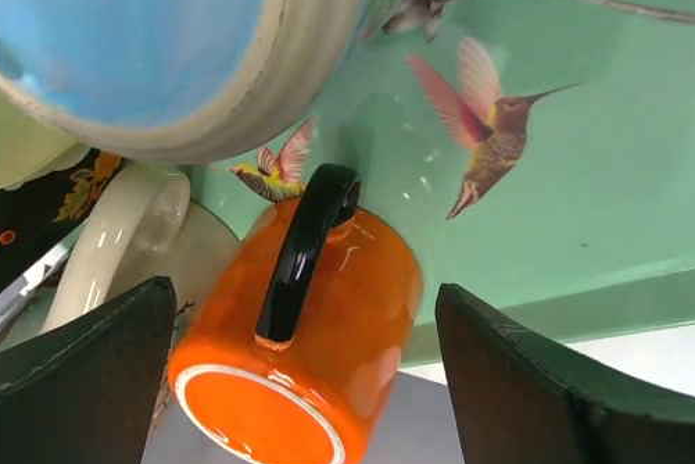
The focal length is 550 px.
For the orange mug @ (344,310), the width is 7.8 cm.
From where the picture was taken, the orange mug @ (344,310) is about 19.6 cm away.
Physically, the orange mug @ (344,310) is about 11.3 cm in length.
Seen from the camera, of the green bird-printed tray @ (601,171) and the blue-lined mug @ (129,4) the further one is the green bird-printed tray.
